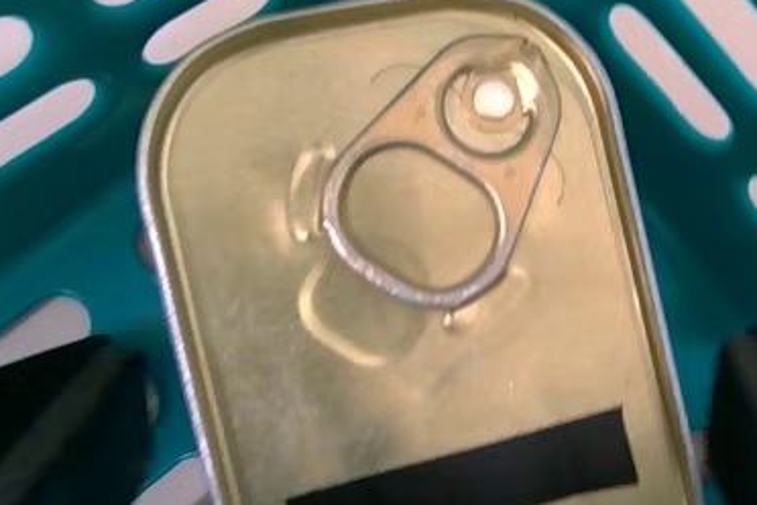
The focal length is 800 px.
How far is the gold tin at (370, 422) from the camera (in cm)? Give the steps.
Actual size ≈ 5.8 cm
Edges: (205, 459), (670, 356)
Size in pixels = √((670 - 205)² + (459 - 356)²) = 476 px
Distance from the camera = focal length × actual size / size in pixels = 800 × 5.8 / 476 = 9.7 cm
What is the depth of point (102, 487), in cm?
10.2
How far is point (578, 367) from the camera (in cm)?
10.0
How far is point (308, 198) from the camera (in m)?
0.094
